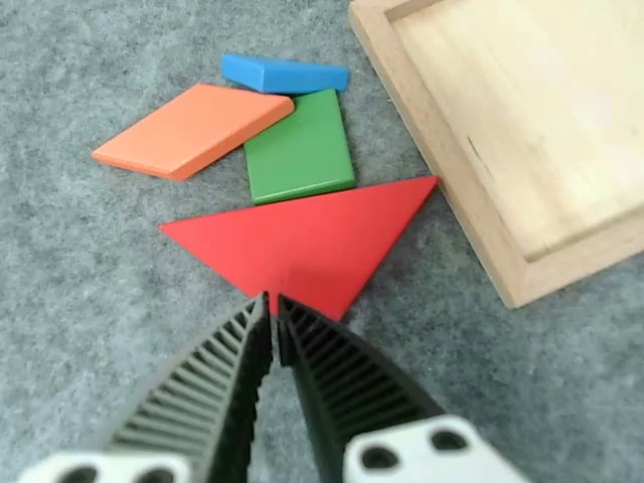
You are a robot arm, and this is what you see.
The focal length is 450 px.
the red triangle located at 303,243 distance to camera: 15.1cm
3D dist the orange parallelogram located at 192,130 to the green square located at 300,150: 3.9cm
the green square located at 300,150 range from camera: 16.1cm
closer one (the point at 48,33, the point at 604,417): the point at 604,417
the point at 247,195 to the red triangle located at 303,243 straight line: 3.2cm
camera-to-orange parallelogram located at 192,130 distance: 16.2cm
